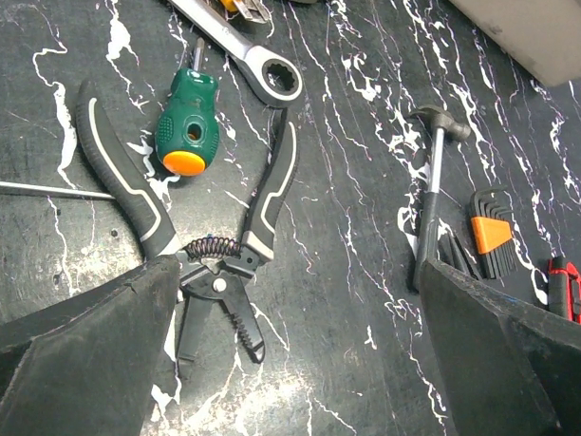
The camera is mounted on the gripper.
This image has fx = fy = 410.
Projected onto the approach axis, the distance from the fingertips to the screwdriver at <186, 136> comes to 3 inches.
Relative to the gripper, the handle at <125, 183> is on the left.
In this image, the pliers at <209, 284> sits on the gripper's left.
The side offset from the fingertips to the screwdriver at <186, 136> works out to 2 inches left.
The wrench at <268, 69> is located 7 inches from the end effector's fingertips.
